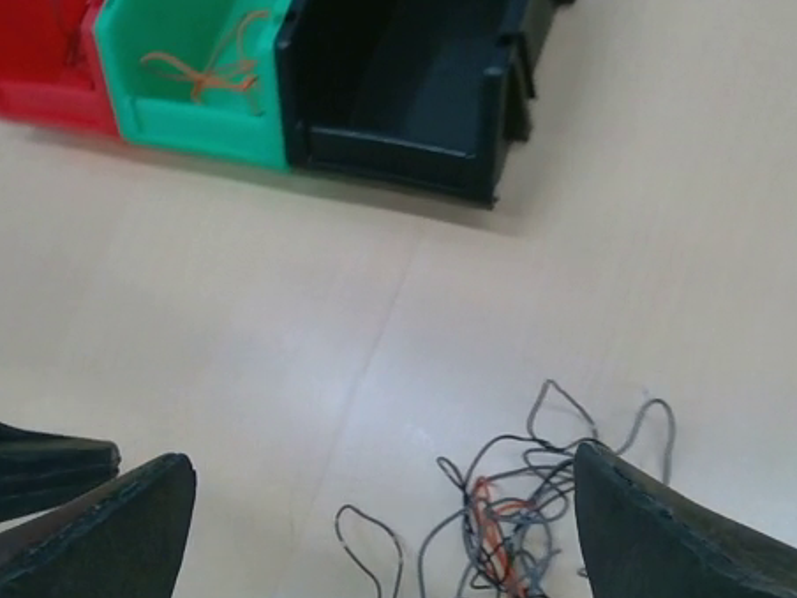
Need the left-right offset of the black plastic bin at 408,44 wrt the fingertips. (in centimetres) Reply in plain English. The side offset from the fingertips to the black plastic bin at 408,44 works out to 0.8 cm right.
